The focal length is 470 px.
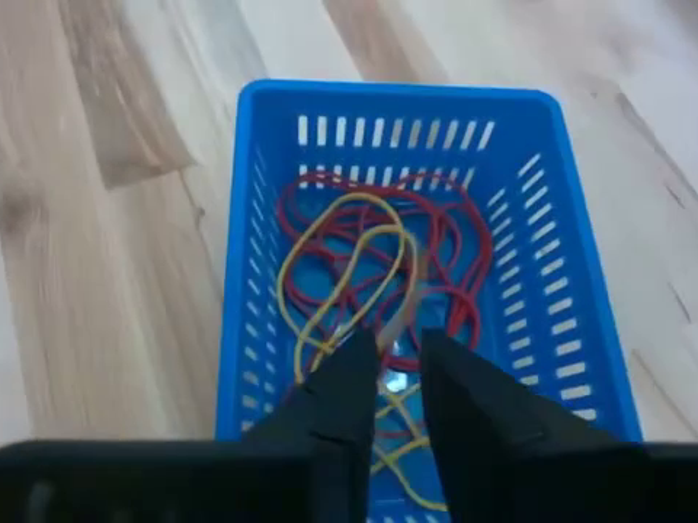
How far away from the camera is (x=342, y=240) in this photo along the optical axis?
0.199 m

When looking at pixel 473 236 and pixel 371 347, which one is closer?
pixel 371 347

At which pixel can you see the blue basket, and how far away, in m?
(262,249), 0.160 m

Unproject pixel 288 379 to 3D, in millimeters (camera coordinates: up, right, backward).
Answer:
(-44, -23, -177)

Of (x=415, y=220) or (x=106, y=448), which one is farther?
(x=415, y=220)

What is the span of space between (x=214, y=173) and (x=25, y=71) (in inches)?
4.23

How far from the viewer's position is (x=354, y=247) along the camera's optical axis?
0.649 feet

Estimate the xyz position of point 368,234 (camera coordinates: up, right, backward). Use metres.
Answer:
(0.011, 0.008, -0.189)

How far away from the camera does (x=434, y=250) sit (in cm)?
18.9

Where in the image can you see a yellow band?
(351, 276)

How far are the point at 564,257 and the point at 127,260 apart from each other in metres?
0.167

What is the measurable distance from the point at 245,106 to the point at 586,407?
0.145 metres

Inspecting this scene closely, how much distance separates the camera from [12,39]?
231mm

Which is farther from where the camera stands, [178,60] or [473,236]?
[178,60]

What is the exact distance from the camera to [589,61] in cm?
25.9

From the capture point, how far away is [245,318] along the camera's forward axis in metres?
0.137

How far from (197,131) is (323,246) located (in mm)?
86

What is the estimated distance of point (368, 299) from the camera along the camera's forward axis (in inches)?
7.42

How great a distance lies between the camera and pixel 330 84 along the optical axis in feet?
0.533
